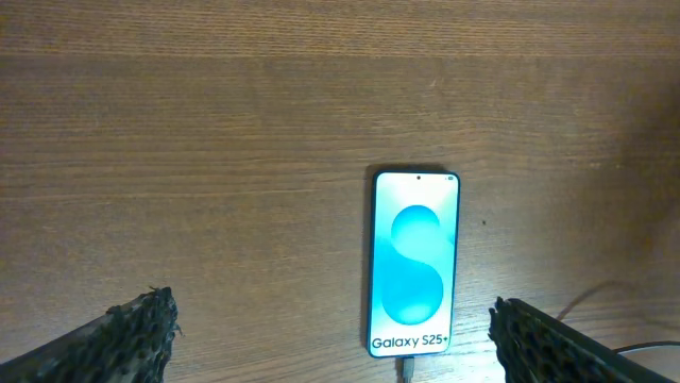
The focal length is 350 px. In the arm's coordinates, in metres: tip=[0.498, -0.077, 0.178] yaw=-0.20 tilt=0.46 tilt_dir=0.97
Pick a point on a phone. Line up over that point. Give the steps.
Phone: at (417, 196)
Where the gripper would land: (295, 226)
Error right in the image ≈ 0.100 m
Error up in the image ≈ 0.025 m
Image right, in the arm's axes = (cos(yaw), sin(yaw)) = (cos(-0.20), sin(-0.20)) = (0.980, -0.199)
Image up, in the arm's axes = (-sin(yaw), cos(yaw)) = (0.199, 0.980)
Move = error right · image right + error up · image up = 0.100 · (0.980, -0.199) + 0.025 · (0.199, 0.980) = (0.103, 0.005) m
Goal = tip + move = (0.498, -0.077) + (0.103, 0.005) = (0.601, -0.072) m
Length of the move = √(0.103² + 0.005²) = 0.103 m
Lined up before the move (within 0.02 m)? 0.103 ≥ 0.02, so no
